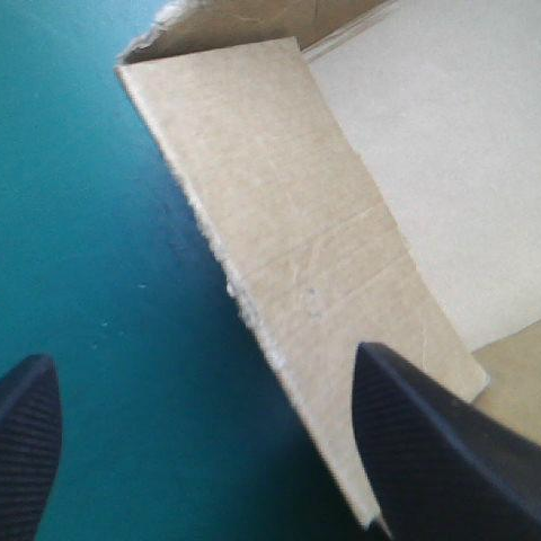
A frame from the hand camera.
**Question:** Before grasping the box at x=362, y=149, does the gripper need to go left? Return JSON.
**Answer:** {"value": false}

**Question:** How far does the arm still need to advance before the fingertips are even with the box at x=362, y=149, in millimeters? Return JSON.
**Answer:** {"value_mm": 177}

